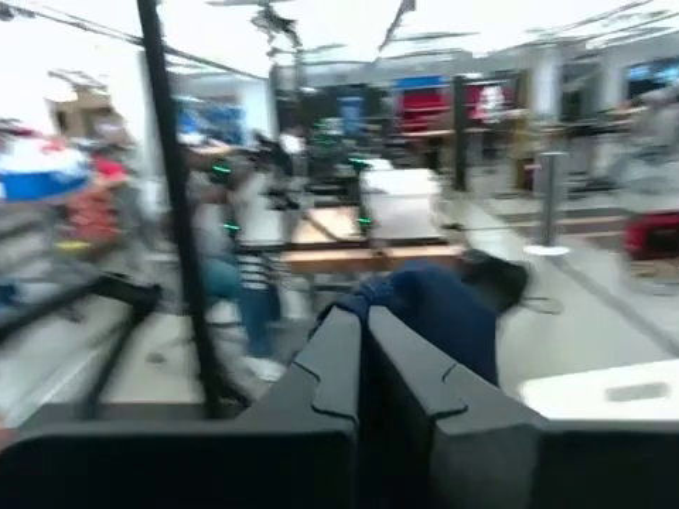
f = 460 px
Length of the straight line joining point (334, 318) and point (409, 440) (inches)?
1.3 in
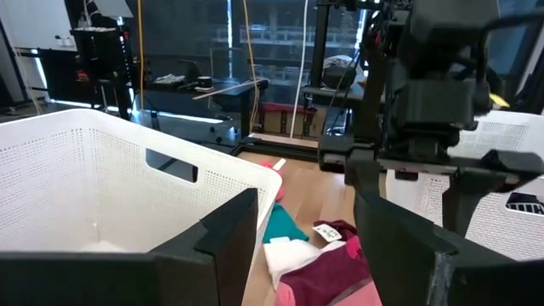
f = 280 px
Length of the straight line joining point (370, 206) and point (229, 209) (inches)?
1.7 in
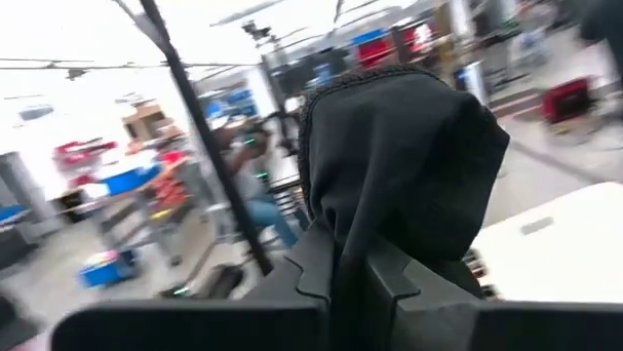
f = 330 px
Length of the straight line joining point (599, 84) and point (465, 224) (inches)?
178.2 in
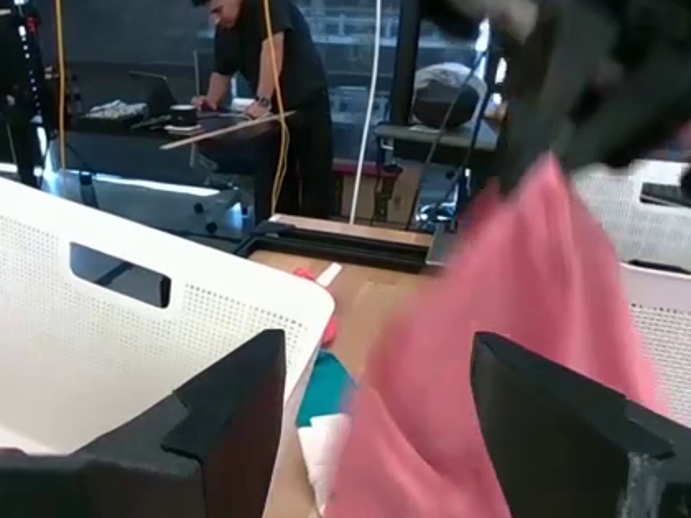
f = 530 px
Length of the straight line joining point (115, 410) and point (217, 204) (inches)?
126.8 in
